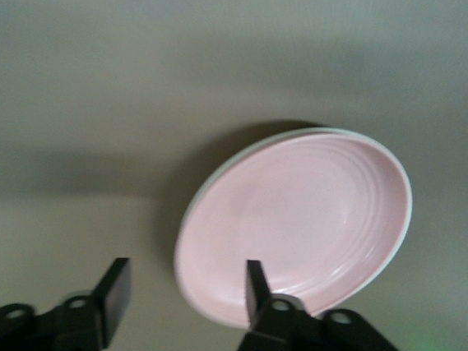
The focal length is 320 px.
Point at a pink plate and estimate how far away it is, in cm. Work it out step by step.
Position in the image: (312, 203)
Edge pixels: (176, 243), (411, 205)
Apparent size = √((411 − 176)² + (243 − 205)²) = 238 px
Real size ≈ 19.3 cm
Depth = focal length × real size / apparent size = 320 × 19.3 / 238 = 25.9 cm
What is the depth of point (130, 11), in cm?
19.8
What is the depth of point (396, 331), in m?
0.383
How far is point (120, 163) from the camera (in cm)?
24.3
